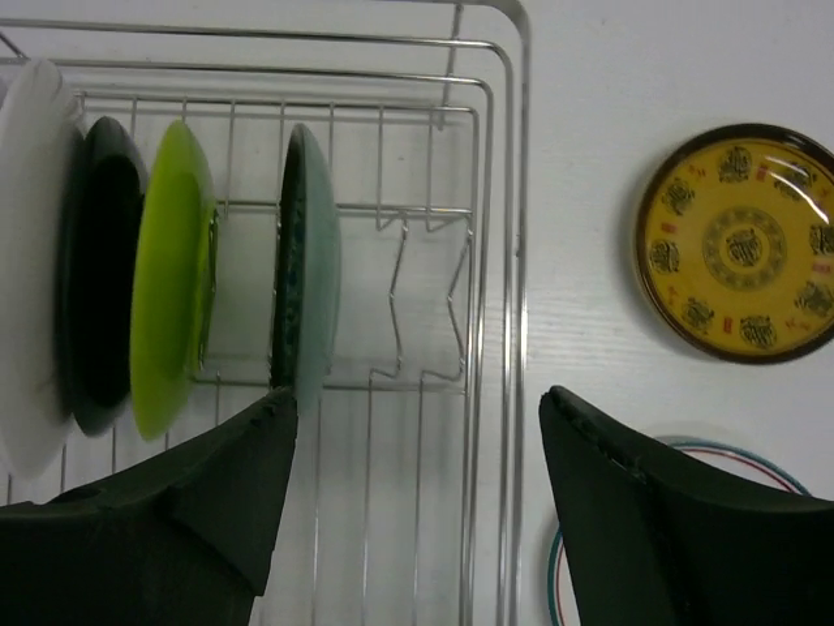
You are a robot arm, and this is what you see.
<question>Which way should the camera pan to push the lime green plate seen at (177,234) out of the frame as quickly as possible: left or right?
[1] left
[2] right</question>
<answer>2</answer>
<question>To group a napkin with the lime green plate seen at (177,234), which side of the photo, left or right, should it be placed on?
[1] right
[2] left</question>
<answer>2</answer>
